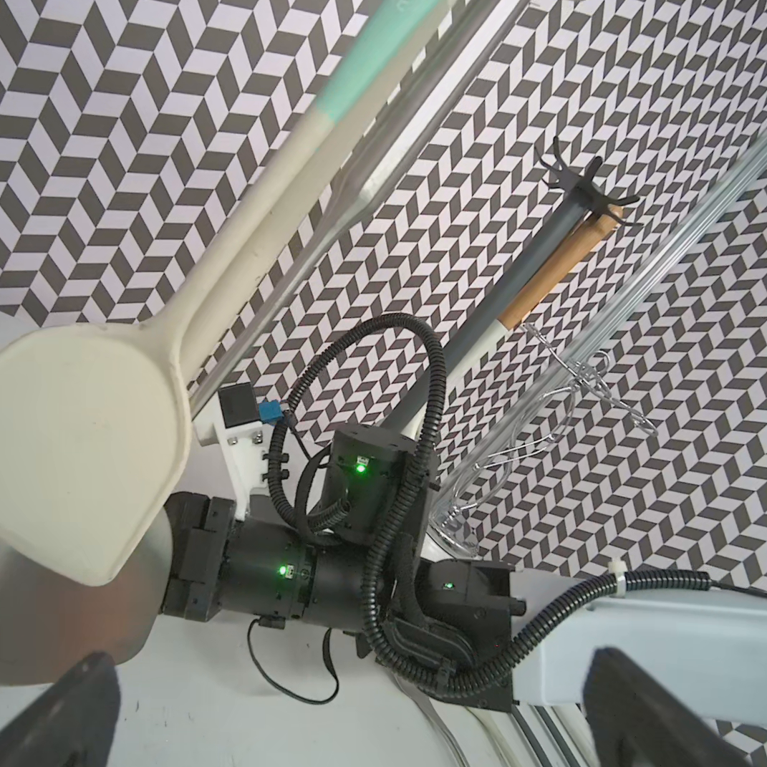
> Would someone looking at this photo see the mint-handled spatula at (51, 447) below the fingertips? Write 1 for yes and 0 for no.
0
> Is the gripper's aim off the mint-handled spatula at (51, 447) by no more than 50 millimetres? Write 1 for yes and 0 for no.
0
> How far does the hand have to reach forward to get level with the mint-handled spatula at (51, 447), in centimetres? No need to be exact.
11
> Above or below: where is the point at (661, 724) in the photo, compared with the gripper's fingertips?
below
